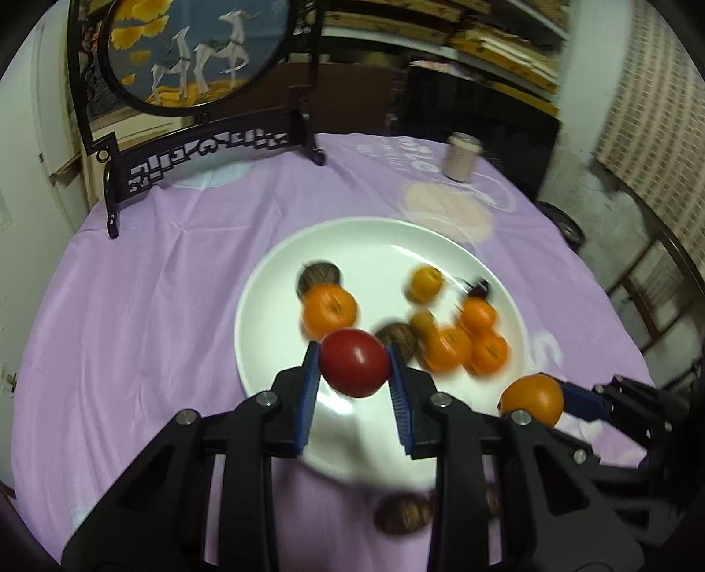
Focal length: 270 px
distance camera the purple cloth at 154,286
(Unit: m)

0.231 m

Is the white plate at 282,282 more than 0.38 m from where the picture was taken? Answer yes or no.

no

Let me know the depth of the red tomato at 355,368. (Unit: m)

0.101 m

